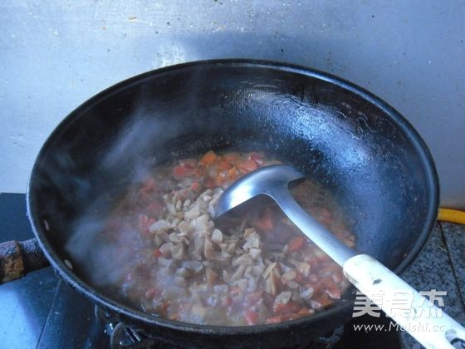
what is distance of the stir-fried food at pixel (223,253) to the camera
Along the camera's viewing axis, the stir-fried food at pixel (223,253) is 23.7 inches out.
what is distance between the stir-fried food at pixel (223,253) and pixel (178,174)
Taking depth into account, the stir-fried food at pixel (223,253) and pixel (178,174) are 5.1 inches apart.
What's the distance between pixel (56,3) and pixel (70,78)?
In the real scene, pixel (56,3) and pixel (70,78) are separated by 3.5 inches, point to point.
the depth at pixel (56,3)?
The range from the camera to pixel (56,3) is 26.3 inches.
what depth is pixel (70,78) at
The camera depth at pixel (70,78) is 28.7 inches.
